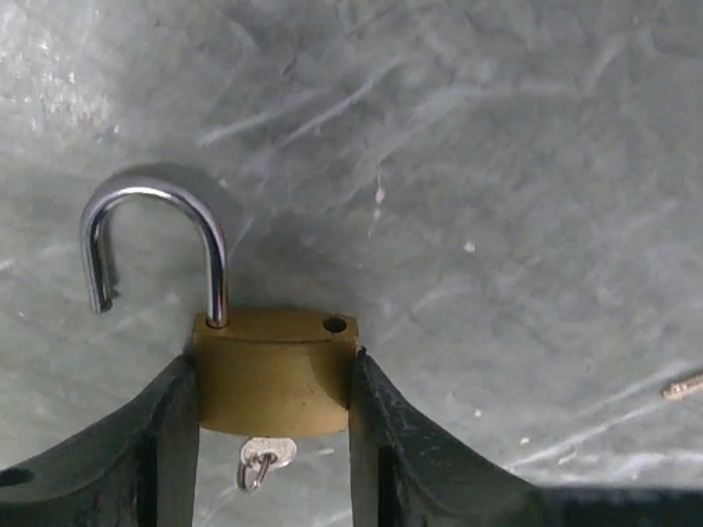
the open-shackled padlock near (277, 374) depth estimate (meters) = 0.13
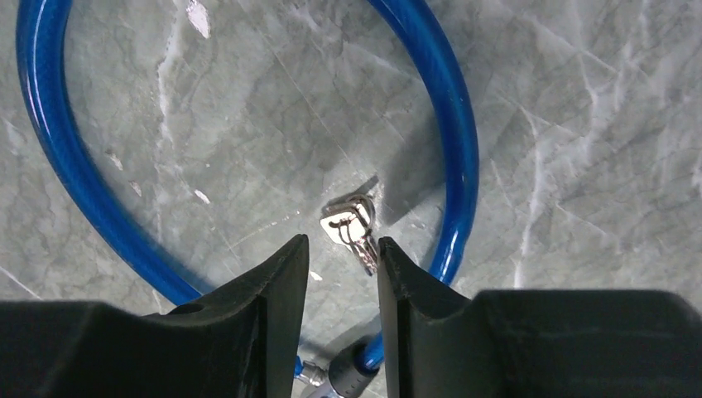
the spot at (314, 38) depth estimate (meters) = 0.12
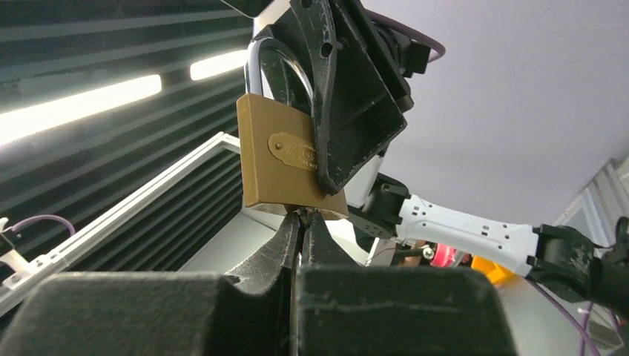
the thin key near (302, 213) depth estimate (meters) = 0.14
